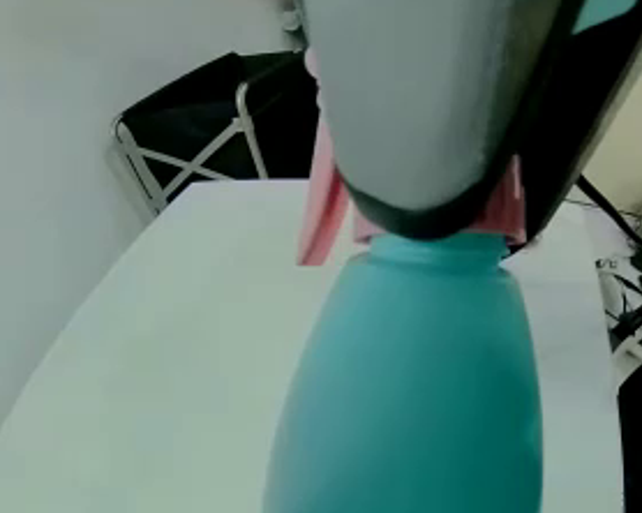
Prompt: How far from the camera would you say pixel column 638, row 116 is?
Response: ~1261 mm

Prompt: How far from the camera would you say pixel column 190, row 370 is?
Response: ~307 mm

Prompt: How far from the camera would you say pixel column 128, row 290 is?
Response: ~430 mm

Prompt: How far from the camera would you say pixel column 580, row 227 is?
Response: ~364 mm

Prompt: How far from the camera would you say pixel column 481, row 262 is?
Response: ~57 mm

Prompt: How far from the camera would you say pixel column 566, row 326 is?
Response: ~260 mm

